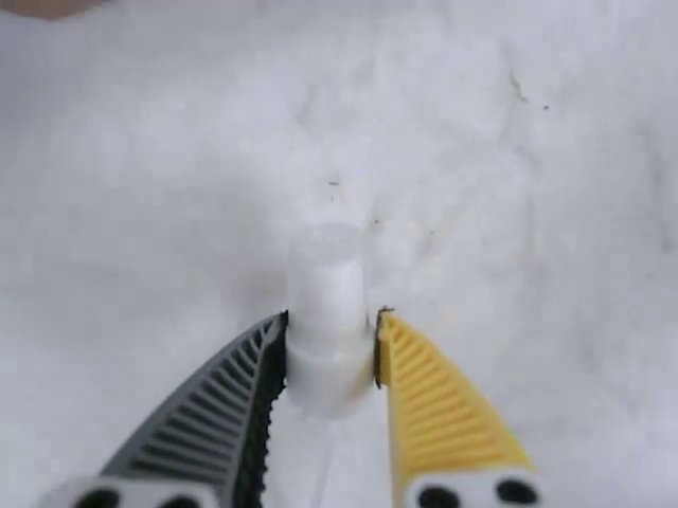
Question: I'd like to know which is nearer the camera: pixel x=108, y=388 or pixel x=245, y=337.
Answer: pixel x=245, y=337

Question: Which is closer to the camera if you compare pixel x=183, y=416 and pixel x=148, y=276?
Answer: pixel x=183, y=416

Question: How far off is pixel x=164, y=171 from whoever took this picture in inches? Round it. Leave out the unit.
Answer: 6

